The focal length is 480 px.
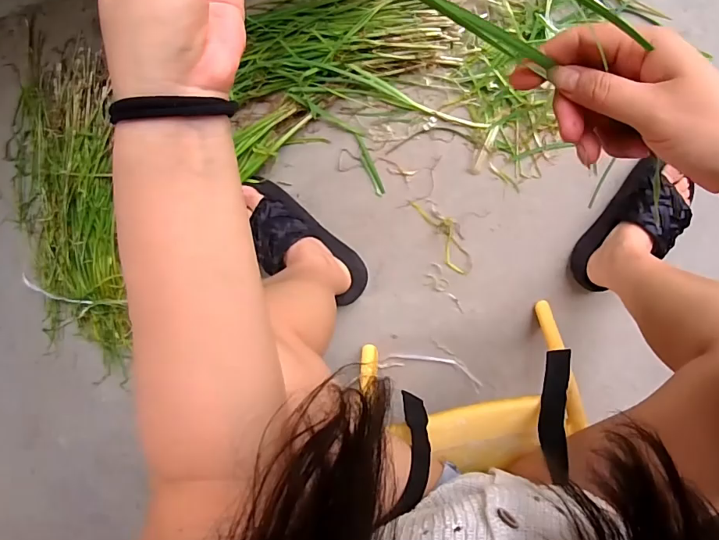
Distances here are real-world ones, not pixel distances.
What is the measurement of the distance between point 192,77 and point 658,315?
450mm

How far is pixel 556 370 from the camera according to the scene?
1.715 ft

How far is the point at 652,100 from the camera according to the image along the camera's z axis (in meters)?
0.17

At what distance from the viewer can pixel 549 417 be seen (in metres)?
0.44

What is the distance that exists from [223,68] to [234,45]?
0.045ft

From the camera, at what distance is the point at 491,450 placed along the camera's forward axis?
0.52 m

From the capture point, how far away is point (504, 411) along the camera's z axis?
1.697 ft

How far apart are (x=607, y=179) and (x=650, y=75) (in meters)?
0.53

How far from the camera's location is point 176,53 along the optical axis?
0.534 feet

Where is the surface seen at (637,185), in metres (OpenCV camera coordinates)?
(0.386, -0.126, 0.586)

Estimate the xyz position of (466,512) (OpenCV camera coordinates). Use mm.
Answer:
(64, 149, 263)

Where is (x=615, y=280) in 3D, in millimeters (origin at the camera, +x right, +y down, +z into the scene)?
(318, 9, 537)

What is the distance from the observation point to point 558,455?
0.41 metres

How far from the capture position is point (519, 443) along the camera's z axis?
51.7 cm

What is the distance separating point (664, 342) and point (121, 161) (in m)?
0.46

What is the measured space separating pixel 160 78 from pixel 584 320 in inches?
28.66

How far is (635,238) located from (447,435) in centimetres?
35.4

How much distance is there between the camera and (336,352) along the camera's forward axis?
2.677 ft
